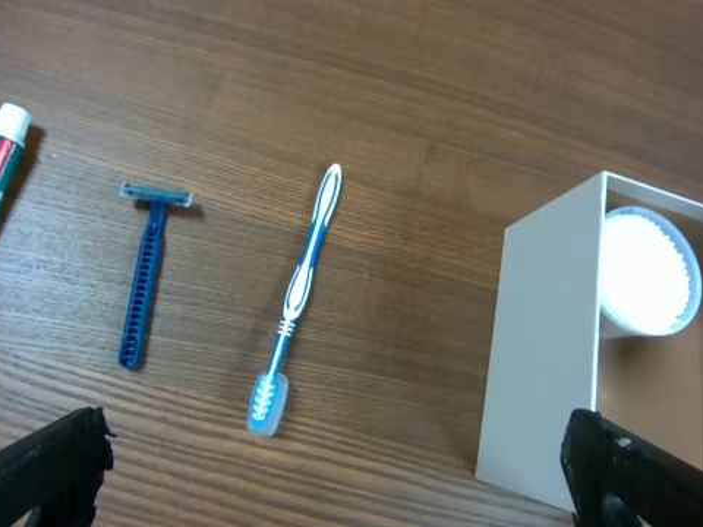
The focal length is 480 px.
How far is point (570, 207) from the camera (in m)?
0.292
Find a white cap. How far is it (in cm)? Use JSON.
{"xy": [12, 117], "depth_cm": 28.6}
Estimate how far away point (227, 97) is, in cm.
34.4
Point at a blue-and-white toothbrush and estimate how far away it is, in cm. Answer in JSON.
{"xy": [270, 394], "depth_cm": 27.6}
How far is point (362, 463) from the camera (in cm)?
29.8
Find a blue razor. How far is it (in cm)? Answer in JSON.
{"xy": [158, 196], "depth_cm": 29.8}
